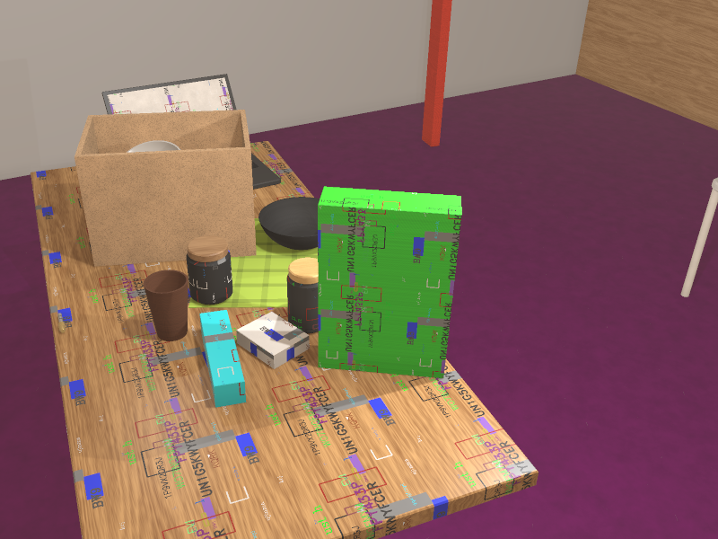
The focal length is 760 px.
What's nearer the camera in this picture, the cup located at x=168, y=303 or the point at x=656, y=360? Return JSON.
=> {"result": "cup located at x=168, y=303"}
Is the point at x=279, y=161 nearer to the point the photo was taken from than the box located at x=222, y=358? Return JSON.
=> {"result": false}
Which of the point at x=4, y=143 and the point at x=342, y=198 is the camera farther from? Return JSON.
=> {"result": "point at x=4, y=143"}
distance from camera to the jar located at x=302, y=294? (Unit: m) Return JSON.
=> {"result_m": 1.21}
